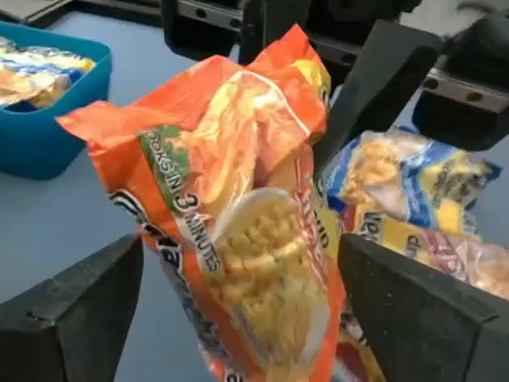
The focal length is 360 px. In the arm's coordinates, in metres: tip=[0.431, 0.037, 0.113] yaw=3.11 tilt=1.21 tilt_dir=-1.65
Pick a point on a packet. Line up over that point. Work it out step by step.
Packet: pixel (239, 205)
Going straight down, the gripper lands at: (243, 248)
Offset right in the picture ≈ -0.006 m
Offset up in the picture ≈ -0.008 m, after correcting for the viewing angle (in raw pixels, the point is above the landing spot)
Picture right, in the arm's axes = (cos(yaw), sin(yaw)) = (cos(3.11), sin(3.11)) = (-1.000, 0.032)
Picture up, in the arm's axes = (-sin(yaw), cos(yaw)) = (-0.032, -1.000)
Move = offset right × picture right + offset up × picture up = -0.006 × (-1.000, 0.032) + (-0.008) × (-0.032, -1.000) = (0.006, 0.008) m
New position = tip + move = (0.431, 0.037) + (0.006, 0.008) = (0.437, 0.045) m
Distance to move = √(0.006² + 0.008²) = 0.010 m
Lined up before moving (within 0.02 m)? 0.010 < 0.02, so yes
